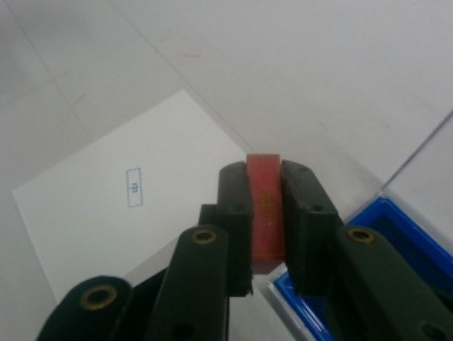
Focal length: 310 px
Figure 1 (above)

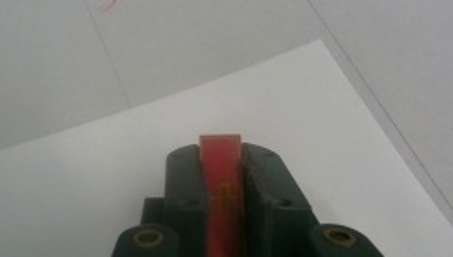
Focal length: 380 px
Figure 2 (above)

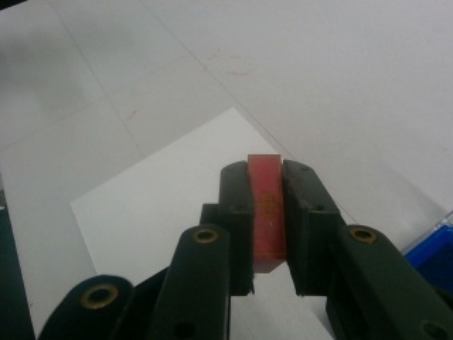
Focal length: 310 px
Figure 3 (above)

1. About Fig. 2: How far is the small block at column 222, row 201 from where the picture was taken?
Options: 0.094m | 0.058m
0.094m
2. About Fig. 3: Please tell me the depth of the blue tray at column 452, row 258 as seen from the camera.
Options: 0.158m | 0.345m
0.158m
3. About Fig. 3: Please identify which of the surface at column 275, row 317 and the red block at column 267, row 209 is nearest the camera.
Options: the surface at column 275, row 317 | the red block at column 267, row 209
the red block at column 267, row 209
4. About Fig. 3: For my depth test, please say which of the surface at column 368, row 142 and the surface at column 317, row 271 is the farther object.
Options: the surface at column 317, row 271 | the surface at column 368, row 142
the surface at column 368, row 142
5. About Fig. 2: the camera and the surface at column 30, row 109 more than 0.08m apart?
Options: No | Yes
Yes
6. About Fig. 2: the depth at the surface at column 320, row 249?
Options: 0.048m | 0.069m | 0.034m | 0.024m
0.069m
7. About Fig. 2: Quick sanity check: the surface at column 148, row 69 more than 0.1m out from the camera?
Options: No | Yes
Yes
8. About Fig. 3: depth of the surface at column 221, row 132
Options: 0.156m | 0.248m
0.248m
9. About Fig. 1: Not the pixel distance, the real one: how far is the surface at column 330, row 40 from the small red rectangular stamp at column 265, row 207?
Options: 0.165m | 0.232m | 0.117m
0.232m
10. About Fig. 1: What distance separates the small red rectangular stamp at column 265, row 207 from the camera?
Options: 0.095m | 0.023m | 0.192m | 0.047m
0.095m
